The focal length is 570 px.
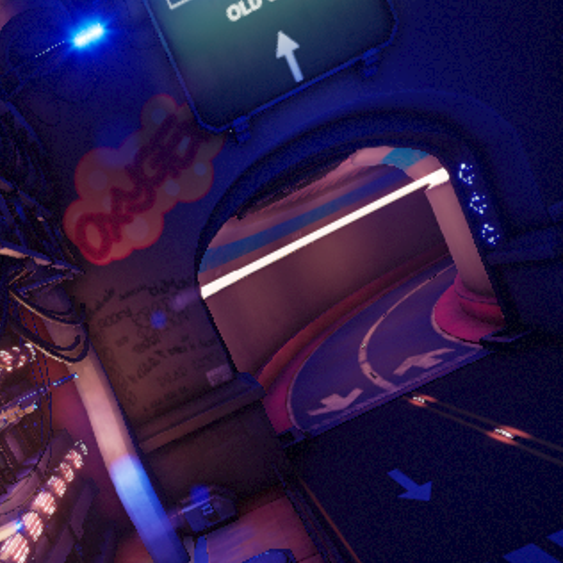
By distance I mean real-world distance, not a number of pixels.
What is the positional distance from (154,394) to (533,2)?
19.7 m

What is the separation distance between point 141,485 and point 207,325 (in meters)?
6.94

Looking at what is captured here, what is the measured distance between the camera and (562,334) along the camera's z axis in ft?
84.8

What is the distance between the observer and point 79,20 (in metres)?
21.4

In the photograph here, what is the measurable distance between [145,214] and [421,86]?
1110 centimetres

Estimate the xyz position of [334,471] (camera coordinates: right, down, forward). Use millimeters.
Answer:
(1960, 7341, 21583)

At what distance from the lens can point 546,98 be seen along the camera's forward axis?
81.4 ft

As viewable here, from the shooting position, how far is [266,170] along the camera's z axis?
2541cm

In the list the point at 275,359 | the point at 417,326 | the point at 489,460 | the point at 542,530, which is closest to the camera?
the point at 542,530

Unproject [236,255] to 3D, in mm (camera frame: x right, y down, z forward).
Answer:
(-3753, -1652, 44769)

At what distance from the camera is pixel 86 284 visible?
21.4m

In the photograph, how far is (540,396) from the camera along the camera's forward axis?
21.2m

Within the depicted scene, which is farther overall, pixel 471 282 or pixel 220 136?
pixel 471 282

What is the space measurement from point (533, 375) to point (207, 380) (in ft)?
40.5

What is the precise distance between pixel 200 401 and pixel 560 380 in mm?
12849

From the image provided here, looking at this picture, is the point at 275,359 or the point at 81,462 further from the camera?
the point at 275,359

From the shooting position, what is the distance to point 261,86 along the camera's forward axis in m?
22.2

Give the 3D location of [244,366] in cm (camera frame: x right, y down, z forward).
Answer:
(-263, 593, 3876)

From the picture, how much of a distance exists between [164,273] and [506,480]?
1338cm

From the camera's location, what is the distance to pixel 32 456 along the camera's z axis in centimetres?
1887

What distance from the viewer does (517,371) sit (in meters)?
24.5

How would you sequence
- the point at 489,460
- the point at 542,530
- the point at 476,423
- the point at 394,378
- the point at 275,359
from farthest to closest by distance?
1. the point at 275,359
2. the point at 394,378
3. the point at 476,423
4. the point at 489,460
5. the point at 542,530

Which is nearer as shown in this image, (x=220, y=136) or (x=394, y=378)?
(x=220, y=136)
